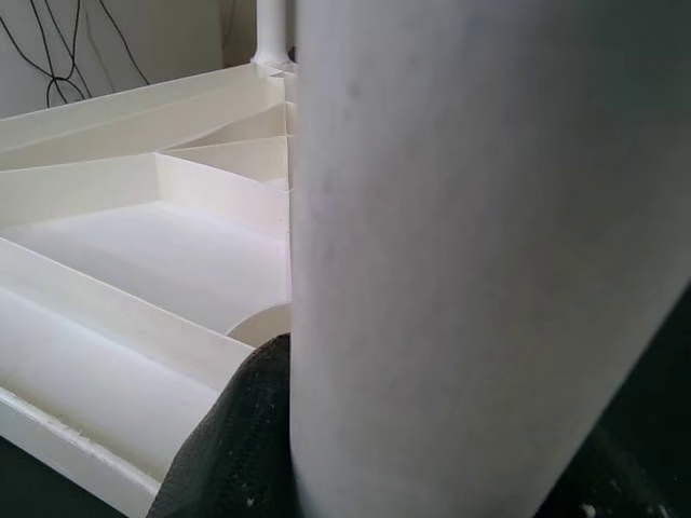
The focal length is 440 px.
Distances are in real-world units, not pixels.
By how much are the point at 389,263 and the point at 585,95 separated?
0.090 feet

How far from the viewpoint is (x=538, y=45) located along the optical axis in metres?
0.042

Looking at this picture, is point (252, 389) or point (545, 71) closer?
point (545, 71)

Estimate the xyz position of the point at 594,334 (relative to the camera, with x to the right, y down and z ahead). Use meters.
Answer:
(0.031, 0.010, 0.055)

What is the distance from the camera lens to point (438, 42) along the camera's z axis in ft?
0.149

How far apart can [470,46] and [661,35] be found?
0.66 inches

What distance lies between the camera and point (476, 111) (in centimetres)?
4.6

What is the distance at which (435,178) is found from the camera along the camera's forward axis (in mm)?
50

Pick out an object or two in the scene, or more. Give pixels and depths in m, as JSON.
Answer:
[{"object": "leg", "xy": [476, 248], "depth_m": 0.051}]

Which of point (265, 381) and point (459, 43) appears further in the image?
point (265, 381)

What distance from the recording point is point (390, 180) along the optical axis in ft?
0.171

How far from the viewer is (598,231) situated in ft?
0.159

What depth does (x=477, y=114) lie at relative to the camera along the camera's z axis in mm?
47

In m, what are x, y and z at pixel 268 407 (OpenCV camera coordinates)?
(-0.011, 0.022, 0.063)

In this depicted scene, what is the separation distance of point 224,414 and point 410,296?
0.032 metres

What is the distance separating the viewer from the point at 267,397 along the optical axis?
0.064 m

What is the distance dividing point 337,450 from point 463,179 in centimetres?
3.8
